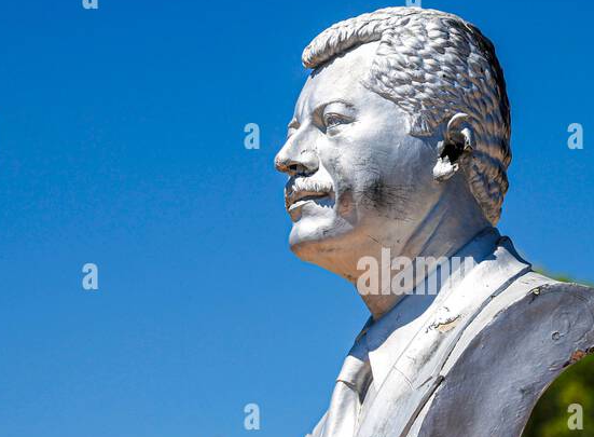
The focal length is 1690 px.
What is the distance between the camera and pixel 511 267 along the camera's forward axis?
5.50 metres

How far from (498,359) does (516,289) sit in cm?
25

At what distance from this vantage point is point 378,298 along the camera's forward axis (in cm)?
568

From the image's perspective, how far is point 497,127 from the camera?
581 cm

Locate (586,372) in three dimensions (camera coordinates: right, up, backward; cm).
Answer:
(491, -260, -2837)

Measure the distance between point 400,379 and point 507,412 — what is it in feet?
1.15

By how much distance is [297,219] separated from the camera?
574 centimetres

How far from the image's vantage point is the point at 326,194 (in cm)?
564

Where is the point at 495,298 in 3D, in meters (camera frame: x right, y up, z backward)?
(0.63, -0.25, -5.32)

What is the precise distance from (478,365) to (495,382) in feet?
0.27

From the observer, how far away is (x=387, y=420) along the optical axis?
5.20m

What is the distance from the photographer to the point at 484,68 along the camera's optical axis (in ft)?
19.0

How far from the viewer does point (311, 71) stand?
605 centimetres

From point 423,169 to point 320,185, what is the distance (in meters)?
0.34

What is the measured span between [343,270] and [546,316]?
771 mm

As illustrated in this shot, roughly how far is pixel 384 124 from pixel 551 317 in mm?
871

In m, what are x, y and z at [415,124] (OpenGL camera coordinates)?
(0.39, 0.31, -5.60)

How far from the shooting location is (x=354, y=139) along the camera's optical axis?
5638 mm
